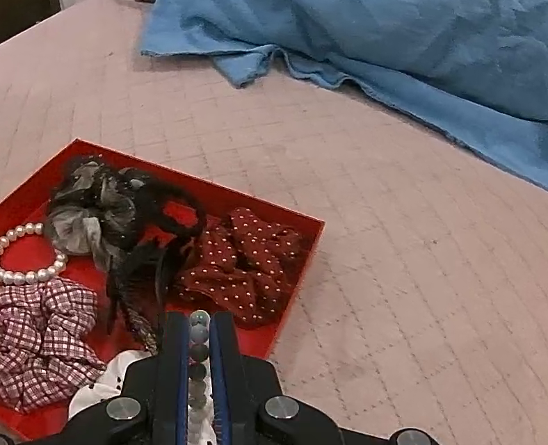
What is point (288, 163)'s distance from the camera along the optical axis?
0.42 m

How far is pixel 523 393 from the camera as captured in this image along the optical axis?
27.2 cm

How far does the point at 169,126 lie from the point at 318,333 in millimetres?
280

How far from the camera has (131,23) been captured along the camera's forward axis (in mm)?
635

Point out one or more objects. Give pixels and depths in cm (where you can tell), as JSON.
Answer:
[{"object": "pink checked scrunchie", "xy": [40, 343], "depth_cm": 21.9}, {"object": "grey bead bracelet", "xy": [197, 358]}]

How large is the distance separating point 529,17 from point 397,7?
0.18 m

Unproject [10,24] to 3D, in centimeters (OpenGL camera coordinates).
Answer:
(-69.2, 54.5, -90.1)

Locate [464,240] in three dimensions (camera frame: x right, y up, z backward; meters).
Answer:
(0.182, -0.018, -0.378)

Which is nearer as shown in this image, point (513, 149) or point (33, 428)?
point (33, 428)

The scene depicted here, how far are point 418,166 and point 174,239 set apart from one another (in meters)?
0.29

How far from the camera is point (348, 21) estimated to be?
0.51m

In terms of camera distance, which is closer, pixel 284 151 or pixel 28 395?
pixel 28 395

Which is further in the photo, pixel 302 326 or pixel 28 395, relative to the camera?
pixel 302 326

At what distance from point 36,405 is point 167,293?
0.12 m

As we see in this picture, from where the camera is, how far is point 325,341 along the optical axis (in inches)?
11.45

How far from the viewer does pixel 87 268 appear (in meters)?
0.29

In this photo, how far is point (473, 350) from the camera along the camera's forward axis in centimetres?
29.8

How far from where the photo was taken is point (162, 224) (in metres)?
0.29
